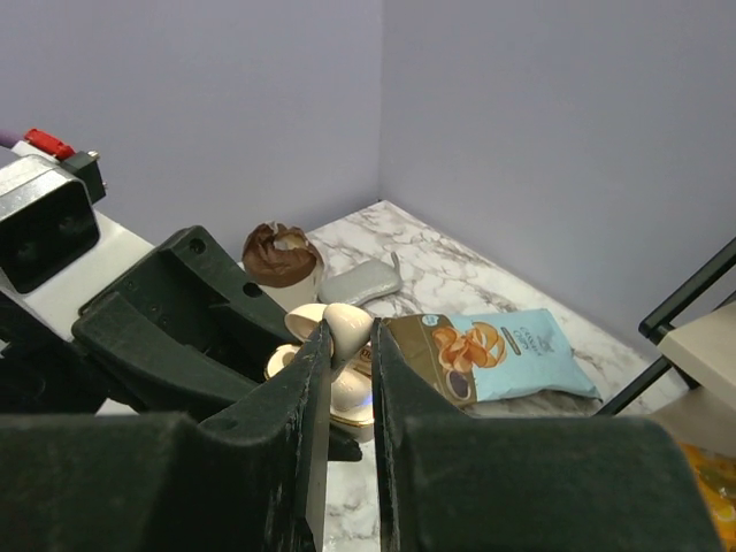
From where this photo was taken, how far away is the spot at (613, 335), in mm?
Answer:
748 mm.
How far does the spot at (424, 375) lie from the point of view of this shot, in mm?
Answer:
626 mm.
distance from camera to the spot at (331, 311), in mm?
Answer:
148 mm.
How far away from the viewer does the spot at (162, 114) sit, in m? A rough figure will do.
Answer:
0.67 m.
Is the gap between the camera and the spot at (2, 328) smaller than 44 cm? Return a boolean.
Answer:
True
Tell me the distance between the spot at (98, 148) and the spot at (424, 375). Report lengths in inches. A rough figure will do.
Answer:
22 in.
